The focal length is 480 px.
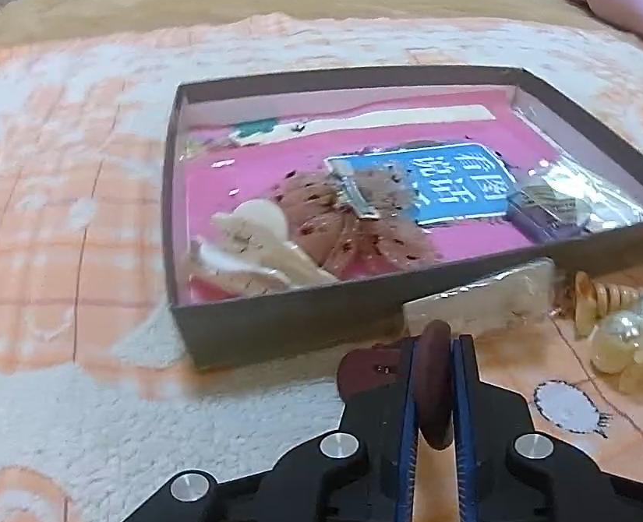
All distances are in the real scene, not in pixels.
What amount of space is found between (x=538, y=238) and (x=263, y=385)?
172 millimetres

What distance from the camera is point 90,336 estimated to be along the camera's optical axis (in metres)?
0.211

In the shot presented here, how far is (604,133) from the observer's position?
1.013ft

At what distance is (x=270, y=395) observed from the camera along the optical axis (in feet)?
0.624

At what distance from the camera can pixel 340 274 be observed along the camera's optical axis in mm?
229

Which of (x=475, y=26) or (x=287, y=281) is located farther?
(x=475, y=26)

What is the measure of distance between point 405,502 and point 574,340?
175mm

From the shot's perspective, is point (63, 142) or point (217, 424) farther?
point (63, 142)

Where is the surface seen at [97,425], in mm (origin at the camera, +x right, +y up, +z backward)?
(-95, -66, -175)

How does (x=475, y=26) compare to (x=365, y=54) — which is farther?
(x=475, y=26)

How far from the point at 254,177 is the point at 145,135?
0.114 m

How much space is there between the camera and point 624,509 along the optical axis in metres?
0.058

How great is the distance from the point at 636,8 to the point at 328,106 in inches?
29.97

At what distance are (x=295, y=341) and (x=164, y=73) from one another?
0.359 m

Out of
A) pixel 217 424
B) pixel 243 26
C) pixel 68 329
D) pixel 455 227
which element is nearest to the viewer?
pixel 217 424

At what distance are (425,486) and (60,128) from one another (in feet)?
1.262

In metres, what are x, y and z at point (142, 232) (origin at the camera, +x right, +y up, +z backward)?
(-0.105, 0.015, -0.266)

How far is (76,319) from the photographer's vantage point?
218 millimetres

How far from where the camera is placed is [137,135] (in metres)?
0.349

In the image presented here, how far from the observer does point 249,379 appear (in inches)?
7.77

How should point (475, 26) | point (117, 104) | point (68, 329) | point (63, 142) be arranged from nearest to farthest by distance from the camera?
point (68, 329), point (63, 142), point (117, 104), point (475, 26)

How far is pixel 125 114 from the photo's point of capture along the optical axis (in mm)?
377

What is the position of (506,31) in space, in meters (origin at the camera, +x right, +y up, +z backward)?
(0.258, 0.338, -0.607)
